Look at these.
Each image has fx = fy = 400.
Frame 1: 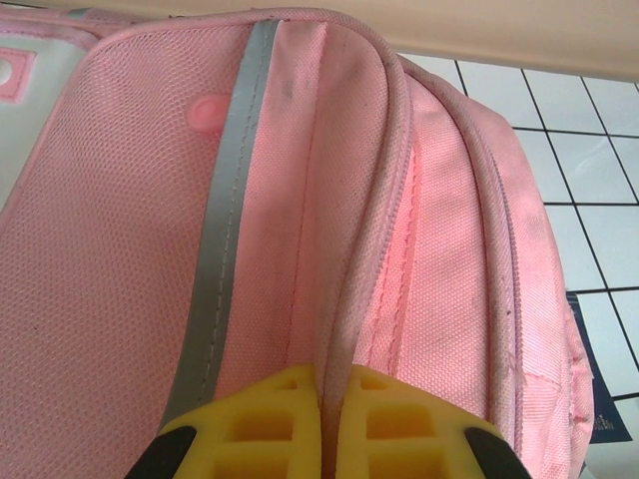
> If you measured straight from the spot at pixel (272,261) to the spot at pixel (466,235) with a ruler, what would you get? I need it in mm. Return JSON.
{"estimate_mm": 56}
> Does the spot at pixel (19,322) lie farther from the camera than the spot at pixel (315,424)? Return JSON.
{"estimate": true}
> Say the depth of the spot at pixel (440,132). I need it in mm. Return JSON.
{"estimate_mm": 121}
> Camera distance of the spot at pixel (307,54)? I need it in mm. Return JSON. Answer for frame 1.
{"estimate_mm": 131}
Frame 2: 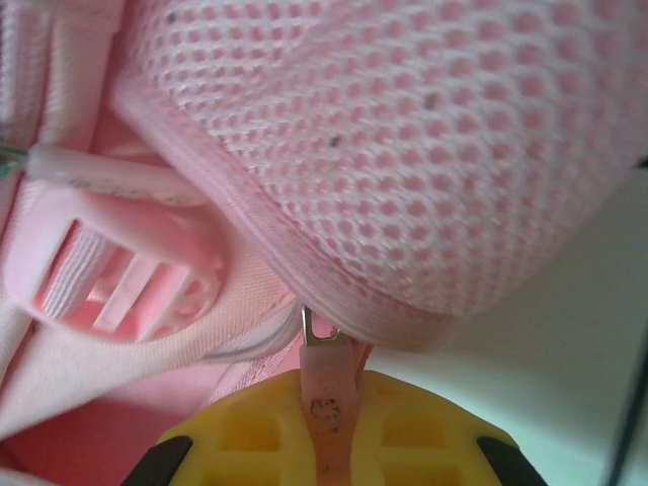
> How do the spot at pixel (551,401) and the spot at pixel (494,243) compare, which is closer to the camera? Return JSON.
{"estimate": "spot at pixel (494,243)"}
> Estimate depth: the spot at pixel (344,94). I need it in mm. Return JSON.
{"estimate_mm": 67}
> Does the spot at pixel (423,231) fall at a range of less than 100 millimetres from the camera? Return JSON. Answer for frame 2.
{"estimate": true}
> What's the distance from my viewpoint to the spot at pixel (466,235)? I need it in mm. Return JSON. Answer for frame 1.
{"estimate_mm": 111}
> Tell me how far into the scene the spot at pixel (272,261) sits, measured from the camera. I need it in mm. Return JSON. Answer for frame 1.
{"estimate_mm": 117}
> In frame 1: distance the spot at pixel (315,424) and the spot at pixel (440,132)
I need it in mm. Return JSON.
{"estimate_mm": 93}
